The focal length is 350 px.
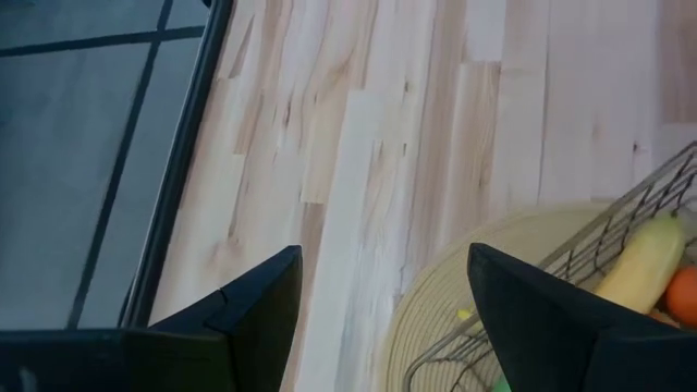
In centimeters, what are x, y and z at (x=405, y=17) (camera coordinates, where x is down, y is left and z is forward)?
(-22.8, -6.8, 44.0)

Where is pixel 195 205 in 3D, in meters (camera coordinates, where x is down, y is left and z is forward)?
(0.007, 0.215, 0.484)

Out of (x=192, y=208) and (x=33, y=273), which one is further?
(x=33, y=273)

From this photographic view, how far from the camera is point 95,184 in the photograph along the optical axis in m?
1.937

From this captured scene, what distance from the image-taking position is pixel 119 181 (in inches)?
73.70

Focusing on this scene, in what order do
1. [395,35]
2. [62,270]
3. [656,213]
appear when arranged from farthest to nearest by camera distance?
[62,270]
[395,35]
[656,213]

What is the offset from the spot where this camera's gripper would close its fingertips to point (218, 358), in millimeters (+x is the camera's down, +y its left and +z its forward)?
(6, 31, -54)

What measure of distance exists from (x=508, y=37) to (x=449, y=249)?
0.244 metres

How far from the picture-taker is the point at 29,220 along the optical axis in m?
2.065

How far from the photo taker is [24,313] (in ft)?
6.190

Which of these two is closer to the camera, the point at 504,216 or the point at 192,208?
the point at 504,216

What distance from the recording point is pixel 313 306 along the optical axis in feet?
1.285

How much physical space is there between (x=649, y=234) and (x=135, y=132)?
87.07 inches

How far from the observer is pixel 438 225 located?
1.198ft

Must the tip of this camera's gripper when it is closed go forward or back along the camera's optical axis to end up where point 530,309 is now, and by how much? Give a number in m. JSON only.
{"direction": "back", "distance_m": 0.035}

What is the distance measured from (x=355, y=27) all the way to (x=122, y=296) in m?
1.764

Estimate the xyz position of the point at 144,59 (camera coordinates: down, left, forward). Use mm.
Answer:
(-826, 1219, 2053)

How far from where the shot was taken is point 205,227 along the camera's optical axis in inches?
18.49

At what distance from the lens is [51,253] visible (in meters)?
1.927

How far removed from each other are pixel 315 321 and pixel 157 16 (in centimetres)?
240.8

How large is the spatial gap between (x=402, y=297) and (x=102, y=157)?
2194mm

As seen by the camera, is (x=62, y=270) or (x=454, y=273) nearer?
(x=454, y=273)

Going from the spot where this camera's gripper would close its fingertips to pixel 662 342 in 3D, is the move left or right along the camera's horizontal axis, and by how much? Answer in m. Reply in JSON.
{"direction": "right", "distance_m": 0.031}

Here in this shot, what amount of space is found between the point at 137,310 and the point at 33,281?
6.898 ft

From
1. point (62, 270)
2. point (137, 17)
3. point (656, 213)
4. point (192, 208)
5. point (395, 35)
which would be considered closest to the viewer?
point (656, 213)

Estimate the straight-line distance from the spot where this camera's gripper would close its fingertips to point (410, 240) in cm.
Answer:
26.9

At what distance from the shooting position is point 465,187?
0.365 meters
